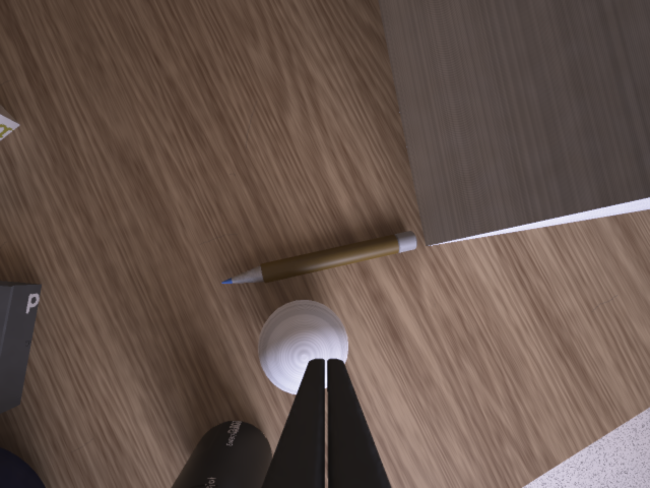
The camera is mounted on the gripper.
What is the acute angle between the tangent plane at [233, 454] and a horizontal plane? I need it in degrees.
90
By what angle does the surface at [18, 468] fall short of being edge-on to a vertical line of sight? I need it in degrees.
23
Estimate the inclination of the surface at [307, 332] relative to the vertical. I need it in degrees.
64
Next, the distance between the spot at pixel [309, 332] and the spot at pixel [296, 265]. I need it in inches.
2
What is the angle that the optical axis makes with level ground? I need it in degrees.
83
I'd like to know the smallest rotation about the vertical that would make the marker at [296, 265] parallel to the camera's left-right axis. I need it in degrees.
13
